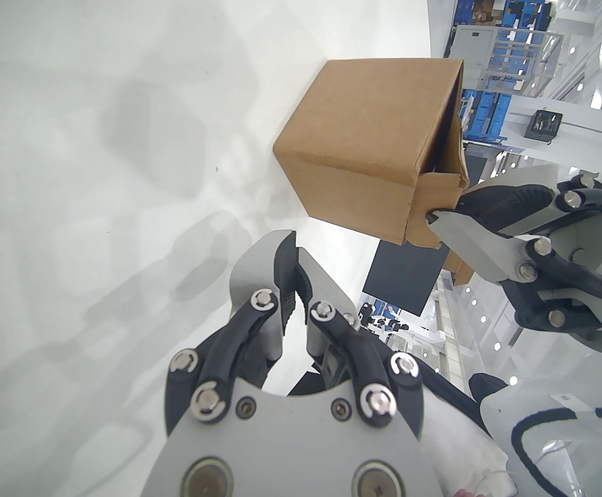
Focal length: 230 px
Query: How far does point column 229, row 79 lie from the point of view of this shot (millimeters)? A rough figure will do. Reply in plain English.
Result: It's 95 millimeters away.
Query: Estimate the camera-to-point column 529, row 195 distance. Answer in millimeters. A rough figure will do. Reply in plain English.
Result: 102 millimeters or so.
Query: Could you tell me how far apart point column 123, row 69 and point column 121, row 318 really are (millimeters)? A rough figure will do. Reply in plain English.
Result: Approximately 88 millimeters.
